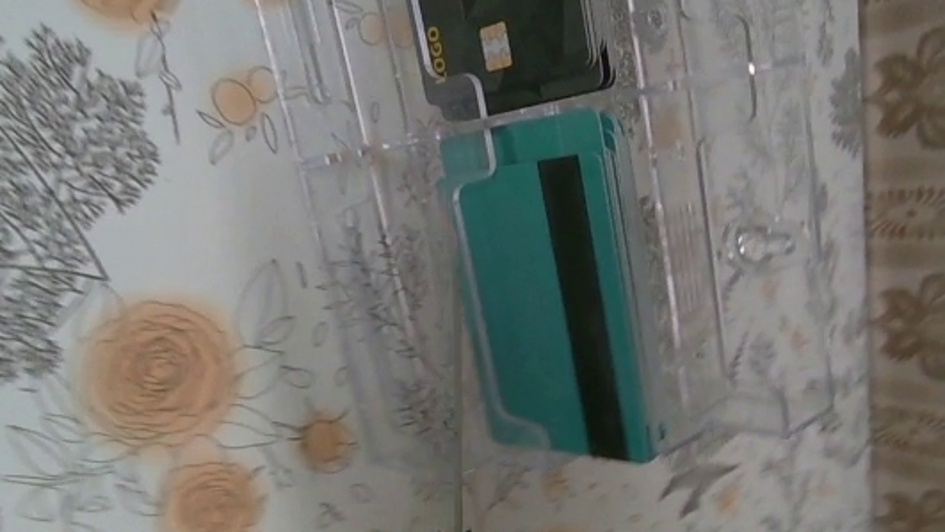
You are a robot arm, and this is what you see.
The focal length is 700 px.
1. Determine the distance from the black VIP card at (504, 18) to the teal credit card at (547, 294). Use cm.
Approx. 7 centimeters
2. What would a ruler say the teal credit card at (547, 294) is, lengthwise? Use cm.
Approx. 9 centimeters
